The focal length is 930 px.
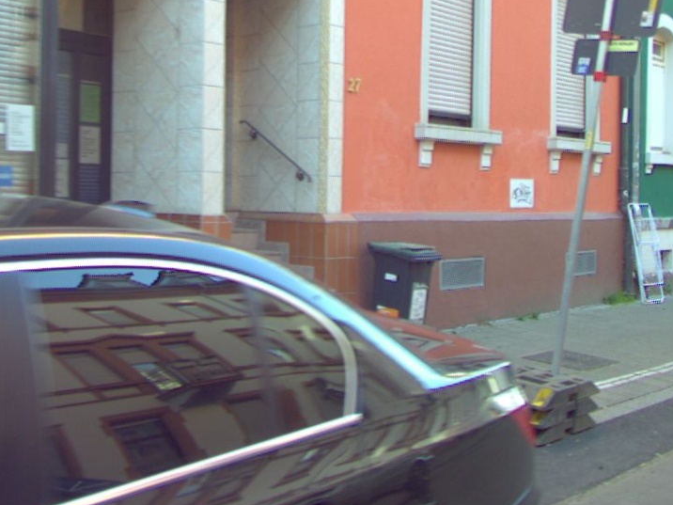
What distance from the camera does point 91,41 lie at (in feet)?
24.3

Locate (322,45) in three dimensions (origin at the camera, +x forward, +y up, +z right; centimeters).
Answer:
(843, 178, -14)

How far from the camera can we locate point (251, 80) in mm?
8925

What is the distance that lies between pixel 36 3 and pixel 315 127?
122 inches

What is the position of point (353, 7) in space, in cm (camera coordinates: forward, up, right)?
(867, 217, 14)

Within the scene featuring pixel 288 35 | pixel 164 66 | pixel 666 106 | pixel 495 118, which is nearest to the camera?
pixel 164 66

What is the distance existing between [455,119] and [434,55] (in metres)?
0.71

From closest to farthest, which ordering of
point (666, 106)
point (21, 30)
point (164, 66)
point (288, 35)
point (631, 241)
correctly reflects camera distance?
point (21, 30)
point (164, 66)
point (288, 35)
point (631, 241)
point (666, 106)

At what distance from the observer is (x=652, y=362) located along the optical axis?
8.89 m

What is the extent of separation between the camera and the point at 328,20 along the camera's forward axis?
331 inches

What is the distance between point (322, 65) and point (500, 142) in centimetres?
318

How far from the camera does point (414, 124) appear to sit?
31.3 ft

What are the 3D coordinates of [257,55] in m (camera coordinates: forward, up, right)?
(8.87, 1.81, -0.76)

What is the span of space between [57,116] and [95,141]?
1.46 metres

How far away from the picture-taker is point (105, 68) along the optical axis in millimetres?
7604

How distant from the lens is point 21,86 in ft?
19.7

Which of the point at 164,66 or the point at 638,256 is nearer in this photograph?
the point at 164,66

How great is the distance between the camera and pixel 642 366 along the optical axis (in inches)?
339

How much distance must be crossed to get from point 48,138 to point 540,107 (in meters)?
7.09

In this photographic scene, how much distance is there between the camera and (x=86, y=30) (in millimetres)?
7356

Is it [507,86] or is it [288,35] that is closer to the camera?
[288,35]

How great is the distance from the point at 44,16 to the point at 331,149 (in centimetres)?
324

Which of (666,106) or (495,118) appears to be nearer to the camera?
(495,118)
